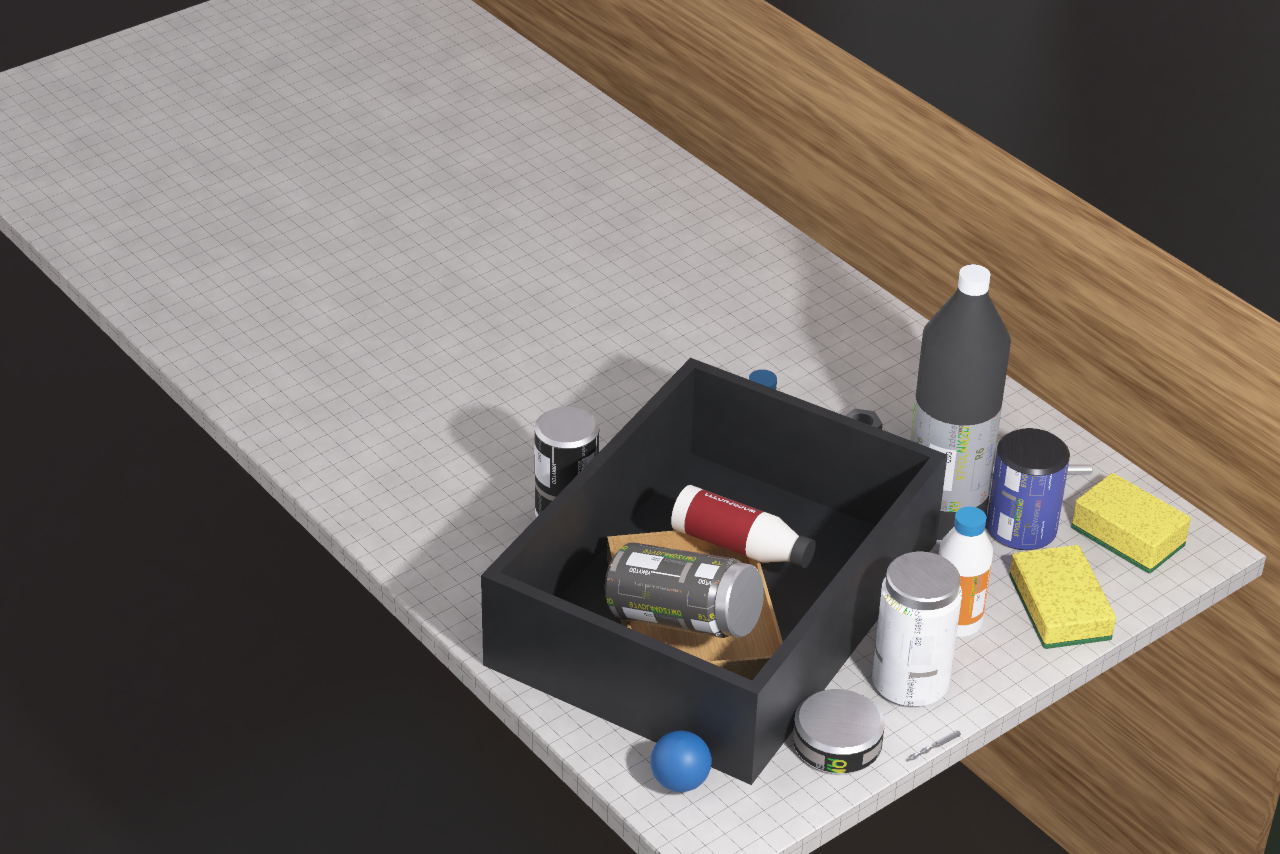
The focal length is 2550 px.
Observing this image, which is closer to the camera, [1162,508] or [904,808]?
[1162,508]

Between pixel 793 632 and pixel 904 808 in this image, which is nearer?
pixel 793 632

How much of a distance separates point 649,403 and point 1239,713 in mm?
837

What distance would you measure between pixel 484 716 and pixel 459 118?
0.831m

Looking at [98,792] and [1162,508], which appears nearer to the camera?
[1162,508]

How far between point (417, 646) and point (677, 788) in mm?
1312

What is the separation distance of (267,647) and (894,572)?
1.436m

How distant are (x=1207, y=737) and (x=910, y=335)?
0.602 m

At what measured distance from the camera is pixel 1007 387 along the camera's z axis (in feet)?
9.369

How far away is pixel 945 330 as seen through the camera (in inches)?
98.84

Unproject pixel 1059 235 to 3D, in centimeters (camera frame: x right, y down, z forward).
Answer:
(47.4, -21.6, 288.0)

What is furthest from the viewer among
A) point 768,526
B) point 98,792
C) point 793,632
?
point 98,792

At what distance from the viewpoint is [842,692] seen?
242.9cm

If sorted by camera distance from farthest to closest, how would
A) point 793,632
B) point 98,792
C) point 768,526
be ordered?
point 98,792 → point 768,526 → point 793,632

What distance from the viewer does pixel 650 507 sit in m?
2.680

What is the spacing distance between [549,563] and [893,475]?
37.1 centimetres

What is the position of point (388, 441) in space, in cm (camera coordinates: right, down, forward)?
(-27.2, 1.6, 275.9)

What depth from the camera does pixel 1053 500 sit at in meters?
2.605

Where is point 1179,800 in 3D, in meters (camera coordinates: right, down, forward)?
(0.658, 0.456, 3.107)

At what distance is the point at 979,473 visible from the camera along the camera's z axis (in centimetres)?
260.5

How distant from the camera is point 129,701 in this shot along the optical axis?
11.535 ft

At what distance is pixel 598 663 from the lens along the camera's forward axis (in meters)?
2.401

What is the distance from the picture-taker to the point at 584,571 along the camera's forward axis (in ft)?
8.532
